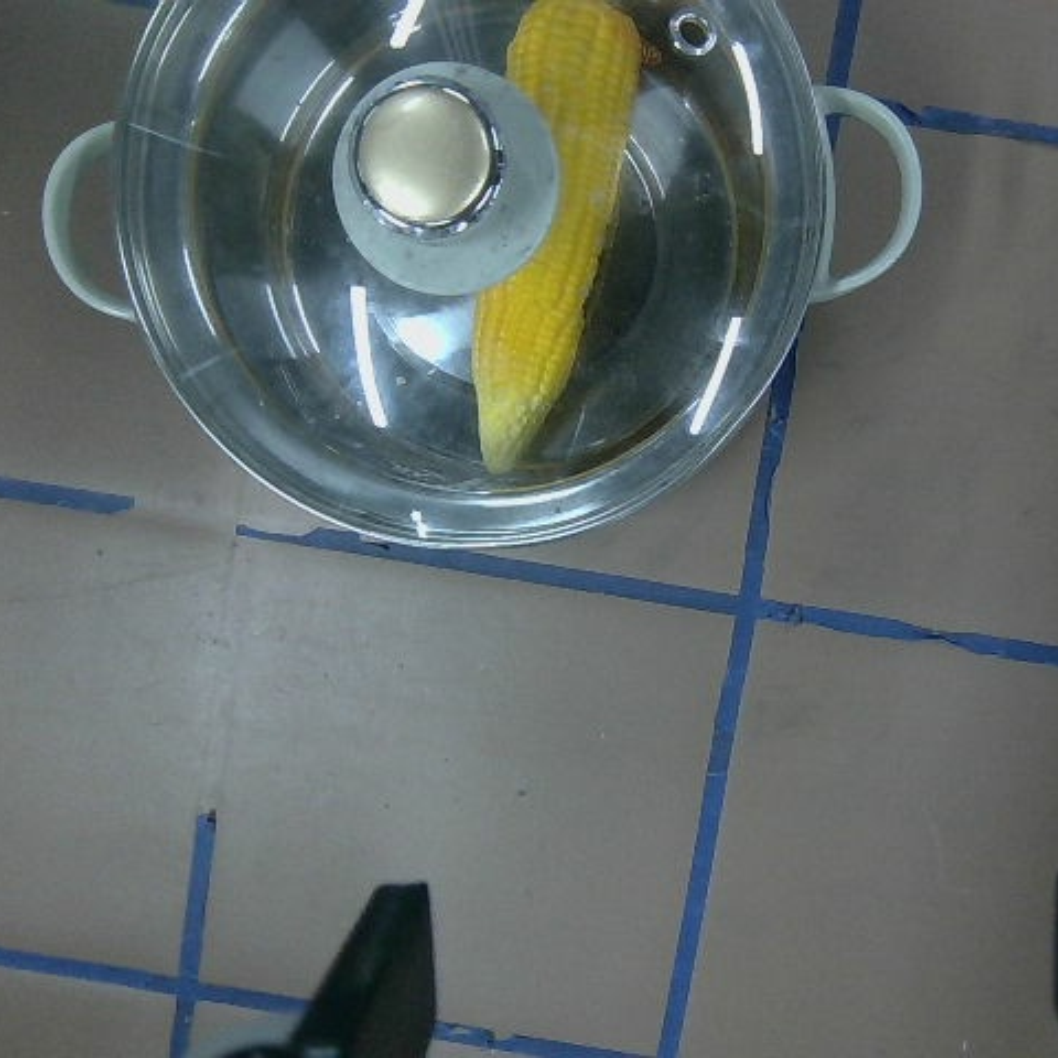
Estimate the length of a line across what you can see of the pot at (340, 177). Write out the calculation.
True size ≈ 29.2 cm
Edge pixels: (60, 273), (880, 273)
Apparent size = 880 - 60 = 820 px
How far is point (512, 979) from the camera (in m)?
0.513
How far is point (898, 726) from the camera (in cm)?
49.7
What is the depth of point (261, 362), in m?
0.381
